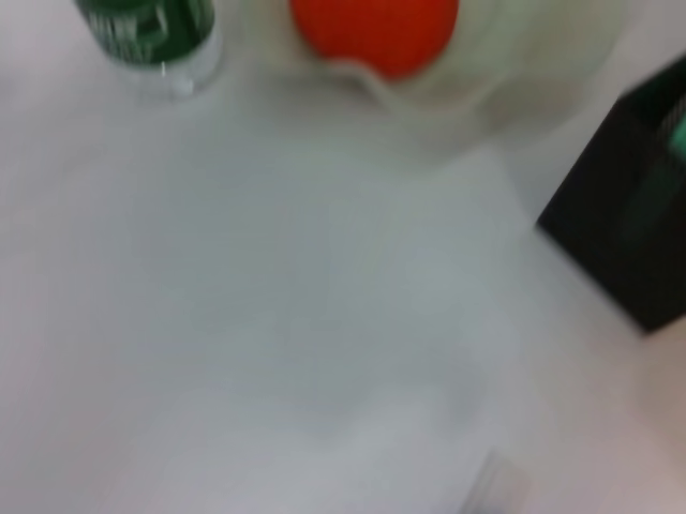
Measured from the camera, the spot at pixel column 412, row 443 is 27.2 centimeters away.
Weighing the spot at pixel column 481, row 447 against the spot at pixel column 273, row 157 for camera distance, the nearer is the spot at pixel column 481, row 447.
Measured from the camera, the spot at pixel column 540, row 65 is 30.2 centimeters away.
